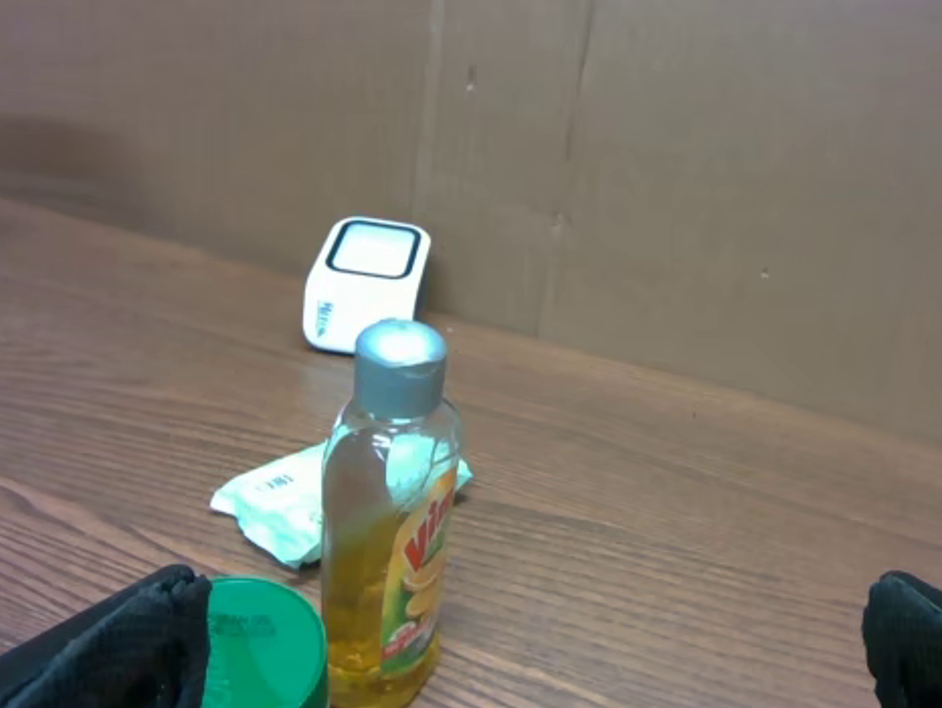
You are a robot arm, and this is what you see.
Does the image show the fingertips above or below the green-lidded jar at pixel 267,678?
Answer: above
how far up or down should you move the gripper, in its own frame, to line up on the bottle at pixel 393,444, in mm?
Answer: down by 48 millimetres
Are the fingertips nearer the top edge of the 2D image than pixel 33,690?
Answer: yes
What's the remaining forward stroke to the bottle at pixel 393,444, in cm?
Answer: around 12.0 centimetres
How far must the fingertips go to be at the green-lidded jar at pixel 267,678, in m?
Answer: around 0.138 metres
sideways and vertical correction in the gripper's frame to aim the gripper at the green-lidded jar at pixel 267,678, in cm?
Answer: left by 8.3 centimetres / down by 9.1 centimetres
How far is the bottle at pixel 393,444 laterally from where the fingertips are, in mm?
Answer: left by 55 millimetres
